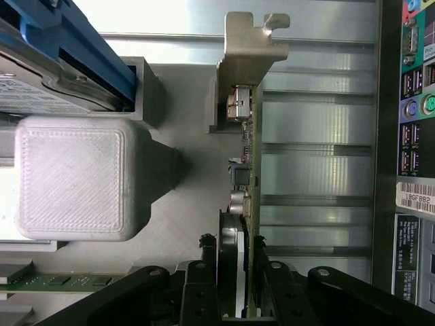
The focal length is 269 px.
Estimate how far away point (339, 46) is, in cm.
20.0
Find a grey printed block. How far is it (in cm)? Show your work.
Pixel: (74, 177)
Opposite edges: (94, 240), (96, 117)
Span in pixels = sqrt((96 - 94)^2 + (240 - 117)^2) = 123 px
Real span ≈ 2.7 cm
Depth = focal length * real span / span in pixels = 269 * 2.7 / 123 = 5.9 cm
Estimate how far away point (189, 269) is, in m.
0.10
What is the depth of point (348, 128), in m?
0.20
